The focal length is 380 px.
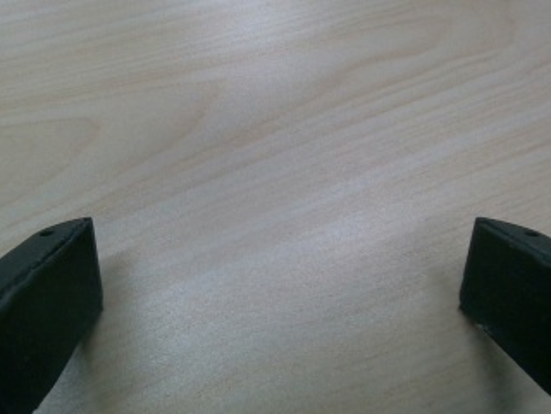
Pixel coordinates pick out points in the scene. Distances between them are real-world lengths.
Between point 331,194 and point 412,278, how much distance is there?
35 millimetres

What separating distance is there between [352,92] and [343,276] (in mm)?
71

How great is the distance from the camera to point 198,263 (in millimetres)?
109

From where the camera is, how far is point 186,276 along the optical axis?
0.107m

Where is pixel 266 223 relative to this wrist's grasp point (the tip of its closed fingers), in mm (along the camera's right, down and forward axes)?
(-3, -2, 2)

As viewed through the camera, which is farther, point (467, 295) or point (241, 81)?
point (241, 81)

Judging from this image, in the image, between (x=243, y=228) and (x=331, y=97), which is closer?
(x=243, y=228)

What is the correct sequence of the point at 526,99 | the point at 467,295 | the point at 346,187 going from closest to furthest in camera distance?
the point at 467,295 → the point at 346,187 → the point at 526,99

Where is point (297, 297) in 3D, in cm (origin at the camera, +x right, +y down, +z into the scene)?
(0.6, 2.6, 10.7)

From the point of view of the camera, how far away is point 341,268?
11.2 centimetres

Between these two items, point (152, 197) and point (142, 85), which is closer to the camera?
point (152, 197)

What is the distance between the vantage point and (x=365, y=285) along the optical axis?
110 mm

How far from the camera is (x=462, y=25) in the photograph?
0.531 ft

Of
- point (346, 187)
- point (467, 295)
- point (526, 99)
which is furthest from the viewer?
point (526, 99)

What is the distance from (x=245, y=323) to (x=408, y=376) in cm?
4.5

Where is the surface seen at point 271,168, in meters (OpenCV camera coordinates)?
(-0.002, -0.013, 0.125)

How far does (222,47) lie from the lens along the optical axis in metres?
0.149

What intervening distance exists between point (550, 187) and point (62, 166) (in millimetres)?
160

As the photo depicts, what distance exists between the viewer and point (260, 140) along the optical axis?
0.426ft

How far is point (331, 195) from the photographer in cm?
12.2

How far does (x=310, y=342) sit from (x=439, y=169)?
0.233ft

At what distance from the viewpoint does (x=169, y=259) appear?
109 mm

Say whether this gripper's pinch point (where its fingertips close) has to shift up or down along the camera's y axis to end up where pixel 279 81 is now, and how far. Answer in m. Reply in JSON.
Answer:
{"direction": "up", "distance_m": 0.055}

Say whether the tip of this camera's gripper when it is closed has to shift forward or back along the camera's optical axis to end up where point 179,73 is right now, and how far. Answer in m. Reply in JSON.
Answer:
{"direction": "forward", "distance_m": 0.028}

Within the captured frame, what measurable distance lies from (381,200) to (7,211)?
119mm

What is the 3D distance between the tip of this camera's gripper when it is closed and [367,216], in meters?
0.030

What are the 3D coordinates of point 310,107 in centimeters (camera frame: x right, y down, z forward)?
(1.3, -3.6, 13.8)
